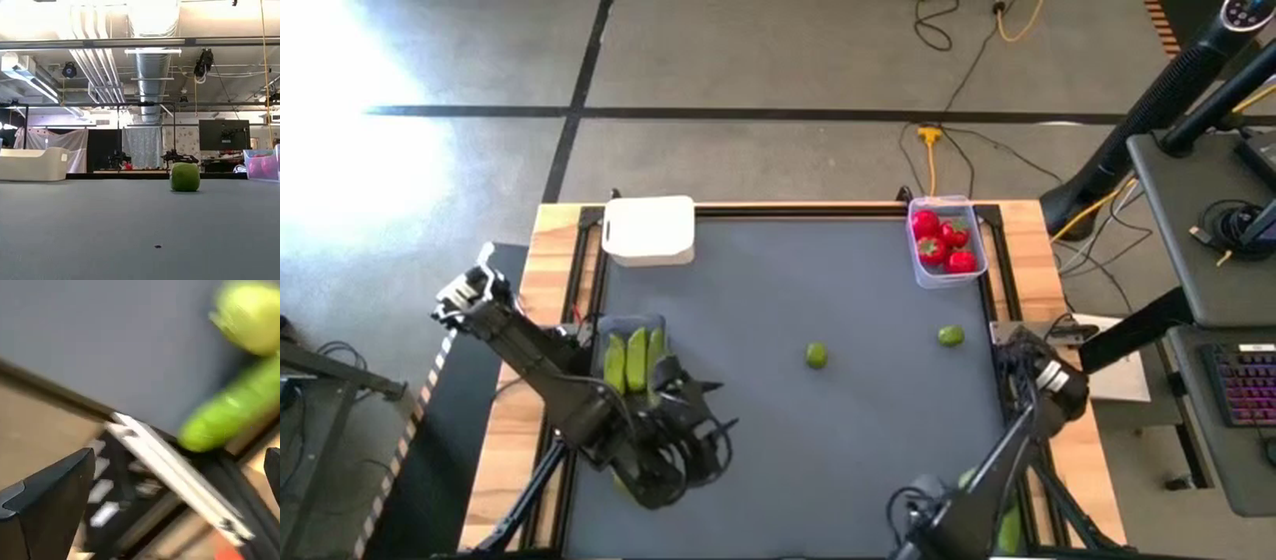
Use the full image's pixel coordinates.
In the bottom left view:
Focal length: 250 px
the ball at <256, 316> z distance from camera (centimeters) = 17
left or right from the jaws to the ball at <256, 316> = right
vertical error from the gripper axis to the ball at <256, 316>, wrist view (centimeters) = up 6
